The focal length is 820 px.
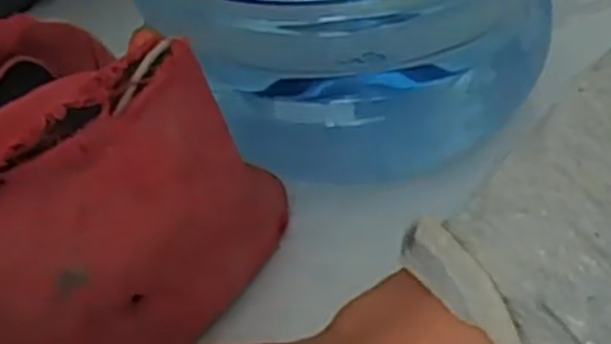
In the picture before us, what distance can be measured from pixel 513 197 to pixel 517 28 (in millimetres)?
210

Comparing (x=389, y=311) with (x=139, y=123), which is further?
(x=139, y=123)

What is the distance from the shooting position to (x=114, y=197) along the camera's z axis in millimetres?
387

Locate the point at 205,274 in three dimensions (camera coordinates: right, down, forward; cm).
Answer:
(-5.0, 5.2, 42.4)

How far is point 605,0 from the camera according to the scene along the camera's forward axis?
91.9 cm

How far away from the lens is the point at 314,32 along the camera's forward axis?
417mm

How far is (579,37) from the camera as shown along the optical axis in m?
0.945

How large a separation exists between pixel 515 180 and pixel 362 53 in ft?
0.538

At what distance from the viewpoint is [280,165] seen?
489 mm

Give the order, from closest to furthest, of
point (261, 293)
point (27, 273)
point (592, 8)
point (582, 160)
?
point (582, 160), point (27, 273), point (261, 293), point (592, 8)

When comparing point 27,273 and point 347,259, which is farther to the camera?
point 347,259

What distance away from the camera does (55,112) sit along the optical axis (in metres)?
0.378

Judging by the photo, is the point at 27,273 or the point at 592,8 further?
the point at 592,8

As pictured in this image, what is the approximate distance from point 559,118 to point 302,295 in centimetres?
20.7

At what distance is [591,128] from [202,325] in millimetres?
234

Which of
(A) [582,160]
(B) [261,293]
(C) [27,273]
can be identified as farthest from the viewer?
(B) [261,293]

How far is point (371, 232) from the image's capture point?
18.94 inches

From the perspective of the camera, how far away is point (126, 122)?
39.2 cm

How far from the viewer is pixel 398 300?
279 millimetres

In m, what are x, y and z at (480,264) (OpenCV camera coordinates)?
(0.059, 0.031, 0.270)

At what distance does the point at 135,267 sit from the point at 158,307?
2.5 centimetres

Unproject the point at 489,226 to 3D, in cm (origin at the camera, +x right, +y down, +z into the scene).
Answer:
(6.3, 1.9, 27.7)

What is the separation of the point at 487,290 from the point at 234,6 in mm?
221
